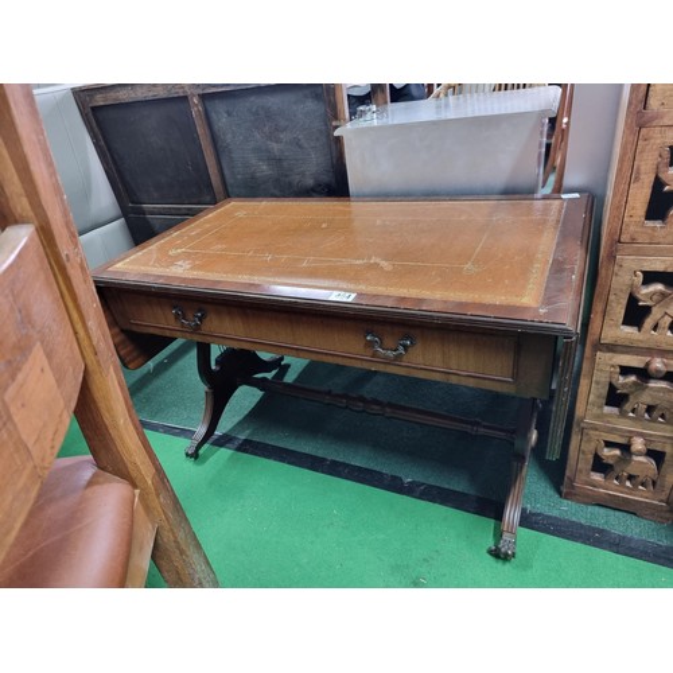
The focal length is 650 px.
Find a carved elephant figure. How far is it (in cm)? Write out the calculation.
Position in the image: (629, 465)
Endpoints: (596, 447), (656, 479)
Size in pixels = √((656 − 596)² + (479 − 447)²) = 68 px
True size ≈ 13.0 cm
Distance = focal length × true size ÷ size in pixels = 650 × 13.0 ÷ 68 = 124.3 cm
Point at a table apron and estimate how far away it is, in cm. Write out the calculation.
Position in the image: (350, 341)
Endpoints: (112, 308), (552, 369)
Size in pixels = √((552 − 112)² + (369 − 308)²) = 444 px
True size ≈ 77.5 cm
Distance = focal length × true size ÷ size in pixels = 650 × 77.5 ÷ 444 = 113.5 cm
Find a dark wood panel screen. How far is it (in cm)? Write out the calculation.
Position in the image: (213, 146)
Endpoints: (97, 151), (339, 140)
Size in pixels = √((339 − 97)² + (151 − 140)²) = 242 px
True size ≈ 67.8 cm
Distance = focal length × true size ÷ size in pixels = 650 × 67.8 ÷ 242 = 182.1 cm
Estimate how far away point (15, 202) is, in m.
0.656
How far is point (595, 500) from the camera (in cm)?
133.1
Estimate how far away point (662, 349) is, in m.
1.095
